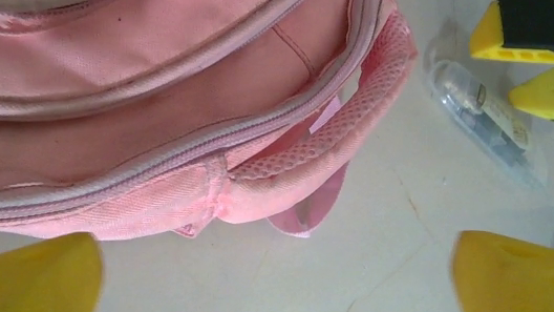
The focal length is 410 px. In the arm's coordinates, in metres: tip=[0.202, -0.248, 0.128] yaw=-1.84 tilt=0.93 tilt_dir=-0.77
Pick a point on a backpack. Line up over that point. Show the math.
Backpack: at (143, 6)
Where the gripper would land: (141, 249)
Offset right in the picture ≈ -0.025 m
Offset up in the picture ≈ 0.079 m
Picture right, in the arm's axes = (cos(yaw), sin(yaw)) = (cos(-1.84), sin(-1.84)) = (-0.266, -0.964)
Picture up, in the arm's axes = (-sin(yaw), cos(yaw)) = (0.964, -0.266)
Move = offset right × picture right + offset up × picture up = -0.025 × (-0.266, -0.964) + 0.079 × (0.964, -0.266) = (0.083, 0.003) m
Target = tip + move = (0.202, -0.248) + (0.083, 0.003) = (0.285, -0.245) m
Distance to move = √(0.083² + 0.003²) = 0.083 m
Lined up before the move (within 0.02 m)? 0.083 ≥ 0.02, so no
